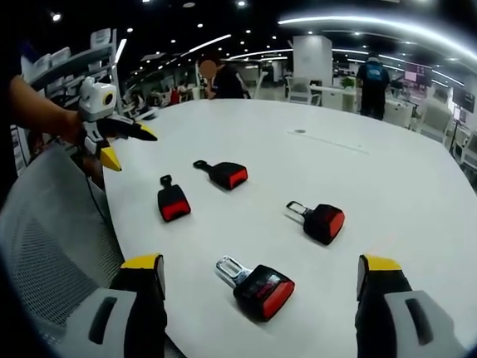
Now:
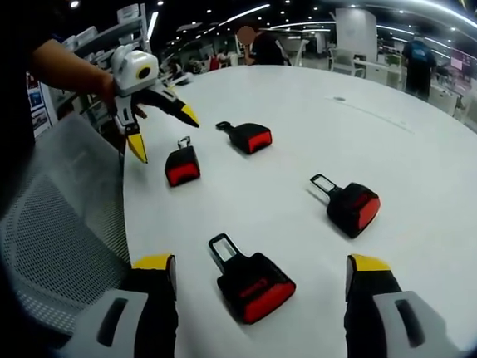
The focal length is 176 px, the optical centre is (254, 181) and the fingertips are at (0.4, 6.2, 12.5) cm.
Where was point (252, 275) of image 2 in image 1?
[260, 281]
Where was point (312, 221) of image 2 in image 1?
[292, 237]
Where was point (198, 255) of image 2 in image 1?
[208, 278]
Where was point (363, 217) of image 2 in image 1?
[333, 227]
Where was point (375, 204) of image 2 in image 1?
[340, 217]
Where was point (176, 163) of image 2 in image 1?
[167, 201]
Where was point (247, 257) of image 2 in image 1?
[252, 270]
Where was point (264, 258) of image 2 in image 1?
[266, 268]
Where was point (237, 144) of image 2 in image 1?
[217, 182]
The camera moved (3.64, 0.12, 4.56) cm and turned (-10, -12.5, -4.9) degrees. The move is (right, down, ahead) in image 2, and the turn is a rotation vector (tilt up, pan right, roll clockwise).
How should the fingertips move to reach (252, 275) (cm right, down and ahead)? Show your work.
Same point in image 1: (260, 281)
Lens distortion: large, but it mostly cancels out here
With the camera's turn undone = (260, 281) rotated by (10, 12.5, 4.9) degrees = (290, 247)
Parallax in x = 290 - 252 = 38 px
Pixels from centre = 290 - 254 = 36 px
Depth = (focal length * move right - pixels from centre * move ahead) / parallax = (176 * 3.64 - 36 * 4.56) / 38 = (640.64 - 164.16) / 38 = 476.48 / 38 = 12.5 cm
Right of the camera ~ -0.1 cm
Down from the camera ~ 7.4 cm
Offset = (right, down, depth) - fingertips = (-0.1, 7.4, 12.5) - (0.4, 6.2, 12.5) = (-0.5, 1.2, 0.0) cm
If I closed now, would that point be between the fingertips? maybe
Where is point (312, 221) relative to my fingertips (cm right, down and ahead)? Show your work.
Same point in image 1: (292, 237)
Lens distortion: small
With the camera's turn undone = (292, 237) rotated by (10, 12.5, 4.9) degrees = (328, 212)
Parallax in x = 328 - 312 = 16 px
Pixels from centre = 328 - 254 = 74 px
Depth = (focal length * move right - pixels from centre * move ahead) / parallax = (176 * 3.64 - 74 * 4.56) / 16 = (640.64 - 337.44) / 16 = 303.2 / 16 = 18.9 cm
Right of the camera ~ 6.6 cm
Down from the camera ~ 4.5 cm
Offset = (right, down, depth) - fingertips = (6.6, 4.5, 18.9) - (0.4, 6.2, 12.5) = (6.2, -1.7, 6.4) cm
If I closed now, would that point be between the fingertips? no
